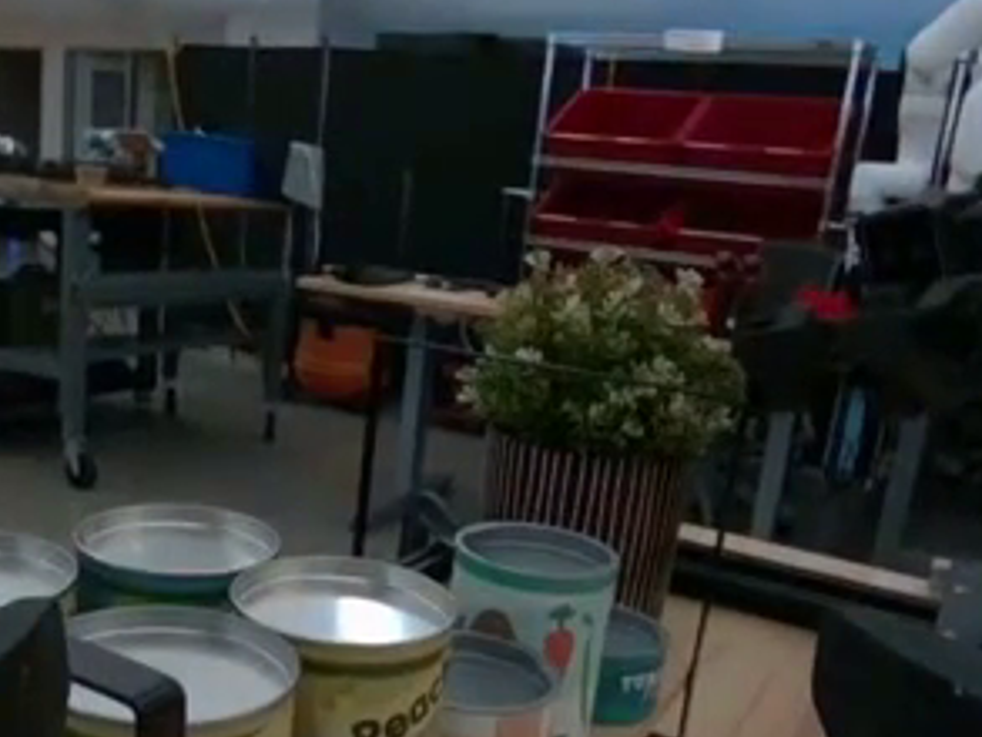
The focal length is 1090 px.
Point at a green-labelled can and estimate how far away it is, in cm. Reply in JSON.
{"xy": [165, 551], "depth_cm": 35.2}
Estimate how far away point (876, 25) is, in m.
4.11
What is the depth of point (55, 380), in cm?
373.9
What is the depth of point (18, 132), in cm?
484.3
